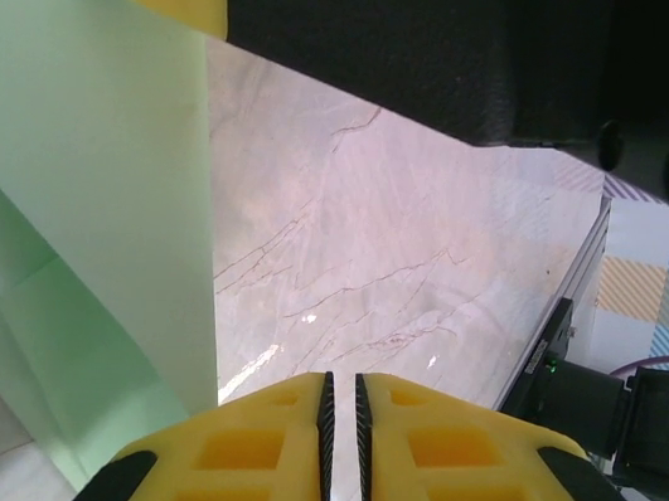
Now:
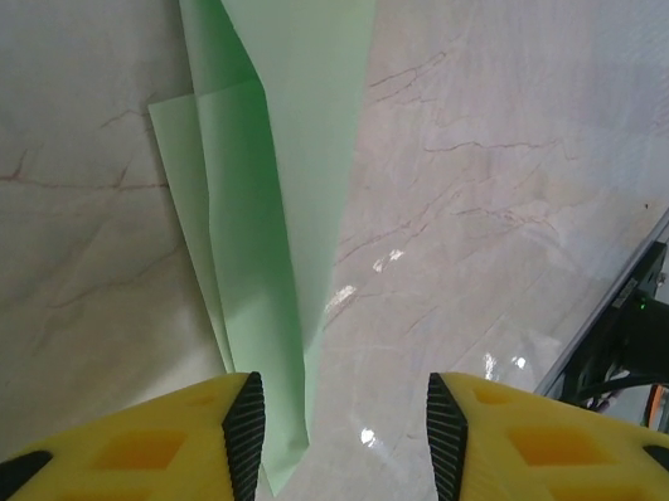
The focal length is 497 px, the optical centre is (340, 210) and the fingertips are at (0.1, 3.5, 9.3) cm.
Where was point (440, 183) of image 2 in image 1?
[308, 339]
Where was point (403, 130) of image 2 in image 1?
[255, 308]
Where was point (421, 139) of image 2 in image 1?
[278, 308]
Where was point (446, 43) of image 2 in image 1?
[297, 211]
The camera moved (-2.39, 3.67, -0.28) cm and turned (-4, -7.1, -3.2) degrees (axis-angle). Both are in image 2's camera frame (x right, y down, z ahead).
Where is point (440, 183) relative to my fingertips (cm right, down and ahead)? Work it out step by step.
In image 1: (308, 339)
Lens distortion: small
Without the rotation = (308, 339) rotated by (4, 7.1, 3.2) degrees = (364, 302)
Disparity in y = 302 − 183 = 119 px
Pixels from centre = 302 − 210 = 92 px
Depth = (focal length × move down − pixels from centre × move ahead) / disparity = (497 × 3.67 − 92 × (-0.28)) / 119 = (1823.99 − (-25.76)) / 119 = 1849.75 / 119 = 15.5 cm
Right of the camera = (x − centre x) × depth / focal length = (440 − 340) × 15.5 / 497 = 3.1 cm
Down from the camera = (y − centre y) × depth / focal length = (183 − 210) × 15.5 / 497 = -0.8 cm
Offset = (right, down, depth) − fingertips = (3.1, -0.8, 15.5) − (0.1, 3.5, 9.3) = (3.0, -4.3, 6.2) cm
Would the fingertips close on that exact spot? no
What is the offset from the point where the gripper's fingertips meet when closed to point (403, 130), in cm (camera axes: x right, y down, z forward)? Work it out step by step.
In image 1: (255, 308)
Lens distortion: small
Without the rotation = (255, 308) rotated by (4, 7.1, 3.2) degrees = (314, 268)
Disparity in y = 268 − 130 = 138 px
Pixels from centre = 268 − 210 = 58 px
Depth = (focal length × move down − pixels from centre × move ahead) / disparity = (497 × 3.67 − 58 × (-0.28)) / 138 = (1823.99 − (-16.24)) / 138 = 1840.23 / 138 = 13.3 cm
Right of the camera = (x − centre x) × depth / focal length = (403 − 340) × 13.3 / 497 = 1.7 cm
Down from the camera = (y − centre y) × depth / focal length = (130 − 210) × 13.3 / 497 = -2.1 cm
Offset = (right, down, depth) − fingertips = (1.7, -2.1, 13.3) − (0.1, 3.5, 9.3) = (1.6, -5.6, 4.0) cm
Would the fingertips close on that exact spot? no
